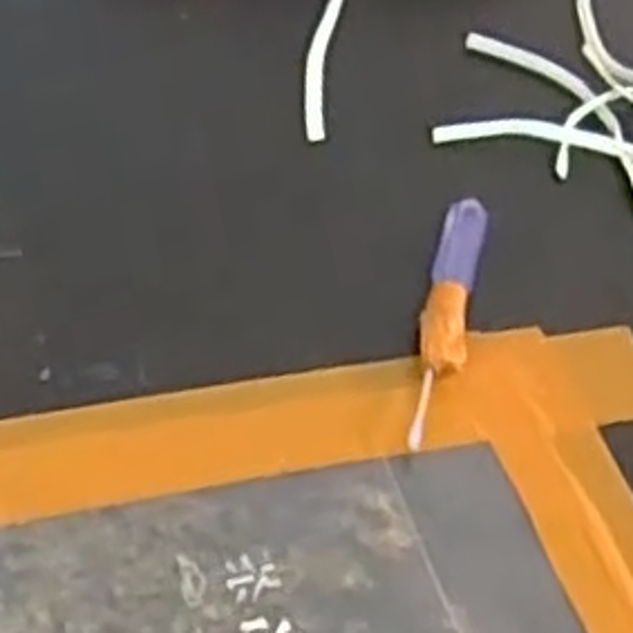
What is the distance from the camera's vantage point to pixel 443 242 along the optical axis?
53.6 cm

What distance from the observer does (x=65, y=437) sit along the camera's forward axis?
0.459m

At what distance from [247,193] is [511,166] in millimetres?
122

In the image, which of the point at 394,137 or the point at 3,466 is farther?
the point at 394,137

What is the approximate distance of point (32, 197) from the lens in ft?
1.716

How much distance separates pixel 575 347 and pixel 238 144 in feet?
0.533

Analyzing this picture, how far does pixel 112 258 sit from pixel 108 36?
13.8 centimetres

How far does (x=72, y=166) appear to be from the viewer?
537mm

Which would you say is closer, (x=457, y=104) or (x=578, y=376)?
(x=578, y=376)

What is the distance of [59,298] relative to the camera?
495 mm

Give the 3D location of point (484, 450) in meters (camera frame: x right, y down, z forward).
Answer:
(0.059, 0.047, 0.478)

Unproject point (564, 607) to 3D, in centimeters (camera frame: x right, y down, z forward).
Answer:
(8.0, 9.4, 44.5)

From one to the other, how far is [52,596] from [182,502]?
55mm

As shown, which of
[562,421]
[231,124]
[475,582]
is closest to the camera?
[475,582]

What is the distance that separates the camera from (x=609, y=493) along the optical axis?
47.8 centimetres

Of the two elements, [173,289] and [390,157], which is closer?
[173,289]

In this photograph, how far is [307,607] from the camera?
1.407ft

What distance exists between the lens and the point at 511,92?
62.0 centimetres

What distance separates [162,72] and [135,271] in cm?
12.0

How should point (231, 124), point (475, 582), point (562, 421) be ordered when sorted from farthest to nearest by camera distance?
point (231, 124), point (562, 421), point (475, 582)

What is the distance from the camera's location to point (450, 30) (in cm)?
64.0

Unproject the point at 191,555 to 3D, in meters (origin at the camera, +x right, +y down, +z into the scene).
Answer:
(-0.041, 0.078, 0.433)

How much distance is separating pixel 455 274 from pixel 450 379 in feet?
0.167
